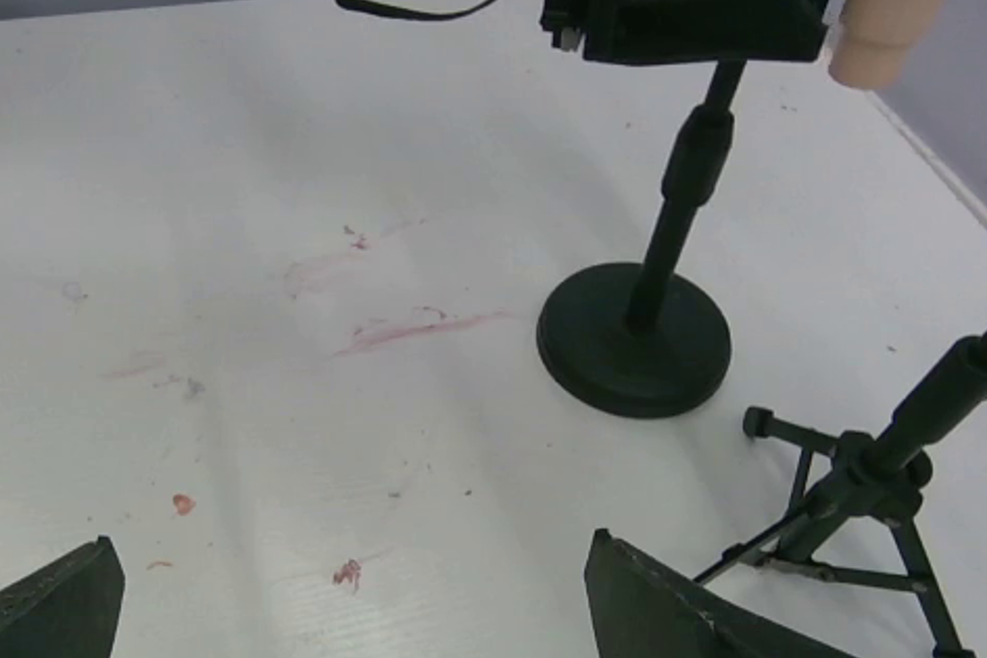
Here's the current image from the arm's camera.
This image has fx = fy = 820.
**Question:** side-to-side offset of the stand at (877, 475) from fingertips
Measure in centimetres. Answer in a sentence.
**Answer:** The off-center distance of the stand at (877, 475) from the gripper centerline is 19.8 cm to the right.

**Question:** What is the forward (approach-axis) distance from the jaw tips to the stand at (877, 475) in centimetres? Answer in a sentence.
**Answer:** Moving straight along its axis, the tool tip reaches the level of the stand at (877, 475) after 11.5 cm.

